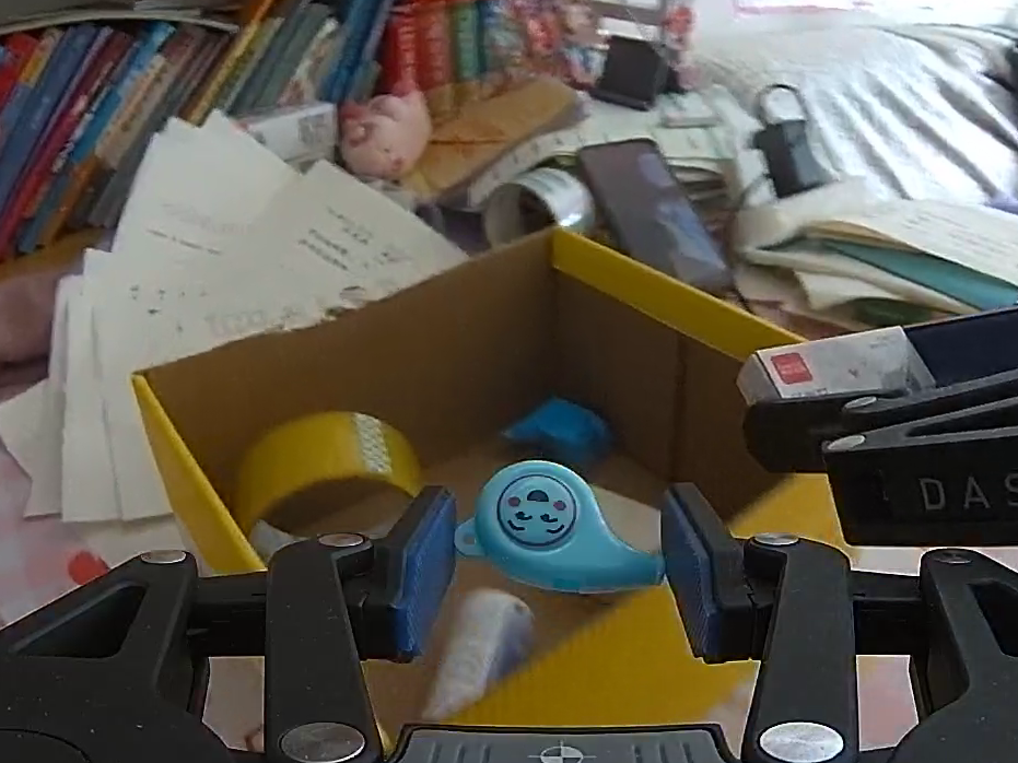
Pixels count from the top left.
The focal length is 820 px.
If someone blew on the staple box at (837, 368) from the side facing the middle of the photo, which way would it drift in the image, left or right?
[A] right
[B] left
[A] right
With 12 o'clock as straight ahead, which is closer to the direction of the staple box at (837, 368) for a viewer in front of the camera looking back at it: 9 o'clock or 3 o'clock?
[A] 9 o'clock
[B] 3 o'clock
[A] 9 o'clock
